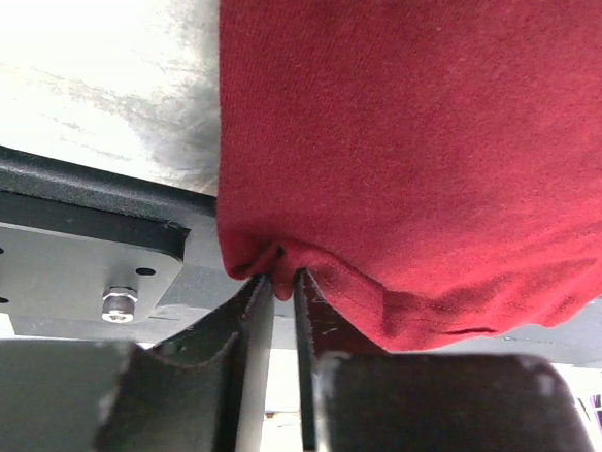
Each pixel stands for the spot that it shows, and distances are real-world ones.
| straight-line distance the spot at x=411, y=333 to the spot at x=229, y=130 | 146 millimetres |
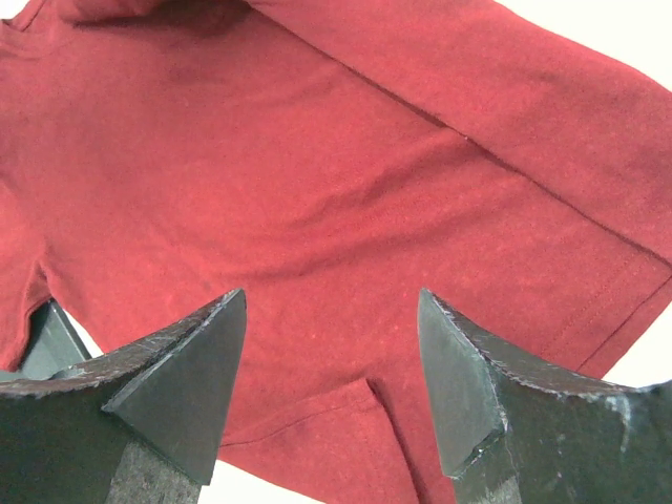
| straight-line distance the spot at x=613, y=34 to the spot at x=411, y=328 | 208 millimetres |
